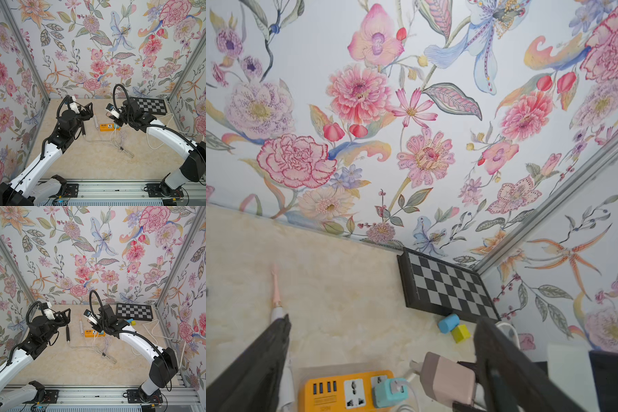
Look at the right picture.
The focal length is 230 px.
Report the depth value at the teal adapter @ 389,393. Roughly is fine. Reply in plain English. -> The teal adapter @ 389,393 appears at a camera distance of 0.35 meters.
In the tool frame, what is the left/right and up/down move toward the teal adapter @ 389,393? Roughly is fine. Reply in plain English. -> The end effector points straight at the teal adapter @ 389,393 after shifting 0.01 meters right and 0.31 meters down.
